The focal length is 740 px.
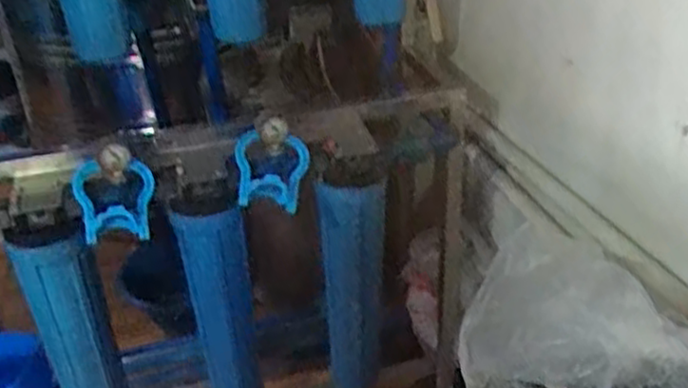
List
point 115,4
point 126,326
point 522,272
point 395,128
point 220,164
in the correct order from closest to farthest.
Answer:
1. point 522,272
2. point 220,164
3. point 395,128
4. point 115,4
5. point 126,326

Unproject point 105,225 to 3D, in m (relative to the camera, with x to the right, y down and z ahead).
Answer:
(-0.372, 0.050, 1.150)

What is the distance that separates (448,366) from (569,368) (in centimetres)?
102.5

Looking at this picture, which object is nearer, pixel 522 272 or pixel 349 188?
pixel 522 272

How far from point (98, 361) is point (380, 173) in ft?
1.982

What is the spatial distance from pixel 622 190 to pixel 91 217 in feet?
2.652

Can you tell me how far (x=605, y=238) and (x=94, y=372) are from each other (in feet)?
2.994

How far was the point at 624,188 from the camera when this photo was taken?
3.518ft

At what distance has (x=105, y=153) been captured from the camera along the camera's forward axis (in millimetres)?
1119

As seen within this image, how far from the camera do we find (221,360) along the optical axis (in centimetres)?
176.4

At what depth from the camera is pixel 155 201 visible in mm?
1203

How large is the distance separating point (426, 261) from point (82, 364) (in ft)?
2.627

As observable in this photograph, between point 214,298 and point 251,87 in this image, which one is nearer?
point 214,298

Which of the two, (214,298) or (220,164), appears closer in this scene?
(220,164)

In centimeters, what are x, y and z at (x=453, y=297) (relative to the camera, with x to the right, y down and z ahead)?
(25.4, 23.9, 170.6)

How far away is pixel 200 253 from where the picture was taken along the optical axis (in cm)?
136.4

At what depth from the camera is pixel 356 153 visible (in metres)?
1.297

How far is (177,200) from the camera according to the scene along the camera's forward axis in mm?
1202

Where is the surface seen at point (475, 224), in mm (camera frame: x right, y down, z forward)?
(285, 67, 1595)

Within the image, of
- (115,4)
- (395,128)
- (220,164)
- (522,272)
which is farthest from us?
(115,4)

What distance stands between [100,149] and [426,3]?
2.937 ft

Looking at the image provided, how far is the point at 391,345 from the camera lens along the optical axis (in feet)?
6.225

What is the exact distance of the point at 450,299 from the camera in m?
1.717
